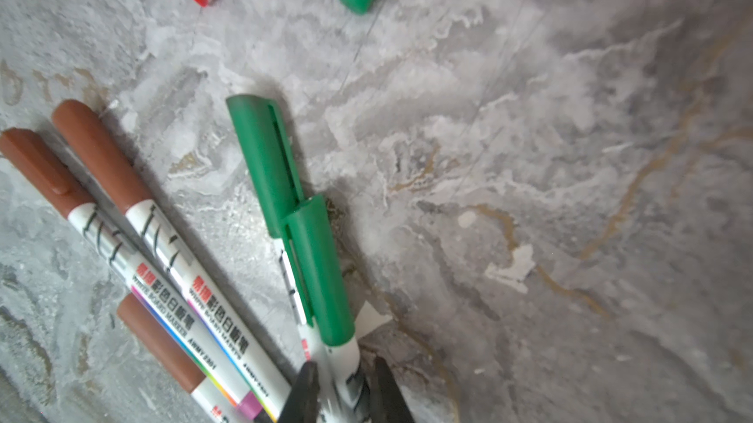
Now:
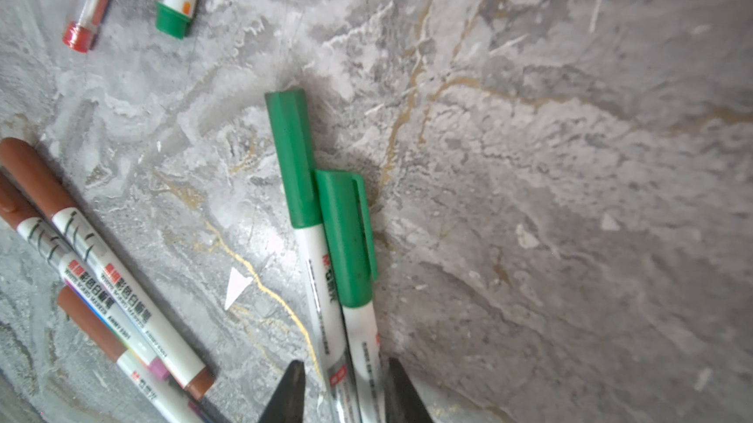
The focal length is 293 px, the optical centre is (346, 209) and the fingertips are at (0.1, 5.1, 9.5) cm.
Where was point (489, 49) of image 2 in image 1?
out of view
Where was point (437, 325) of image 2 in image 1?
[633, 402]
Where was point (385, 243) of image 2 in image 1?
[590, 304]
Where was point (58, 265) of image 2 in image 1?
[124, 269]
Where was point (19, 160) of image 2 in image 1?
[85, 131]
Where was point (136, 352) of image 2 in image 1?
[222, 385]
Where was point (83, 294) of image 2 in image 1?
[156, 308]
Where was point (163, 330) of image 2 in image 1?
[261, 362]
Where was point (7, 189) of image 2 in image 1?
[53, 162]
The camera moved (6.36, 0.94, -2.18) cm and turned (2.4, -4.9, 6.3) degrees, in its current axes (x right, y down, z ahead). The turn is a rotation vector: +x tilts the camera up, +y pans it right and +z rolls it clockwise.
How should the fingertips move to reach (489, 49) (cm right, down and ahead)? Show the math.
Match in image 1: out of view, so can't triangulate
Depth: about 7.8 cm
Right of the camera: about 3.8 cm
Down from the camera: about -4.0 cm
Offset = (right, down, depth) - fingertips = (3.8, -4.0, 7.8) - (0.1, 5.1, 9.5) = (3.7, -9.1, -1.7) cm
Is that point where the fingertips would close? no
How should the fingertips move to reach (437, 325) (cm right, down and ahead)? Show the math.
Match in image 1: (633, 402)
Lens distortion: small
Without the rotation = (633, 402) rotated by (-2.4, 4.9, -6.3) degrees = (720, 402)
Disparity in x = 720 - 437 = 283 px
Pixels from centre = 720 - 346 = 374 px
Depth = (focal length * move right - pixels from centre * move ahead) / disparity = (293 * 6.36 - 374 * (-2.18)) / 283 = (1863.48 - (-815.32)) / 283 = 2678.8 / 283 = 9.5 cm
Right of the camera: about 2.9 cm
Down from the camera: about 3.5 cm
Offset = (right, down, depth) - fingertips = (2.9, 3.5, 9.5) - (0.1, 5.1, 9.5) = (2.8, -1.6, 0.0) cm
Is that point where the fingertips would close? maybe
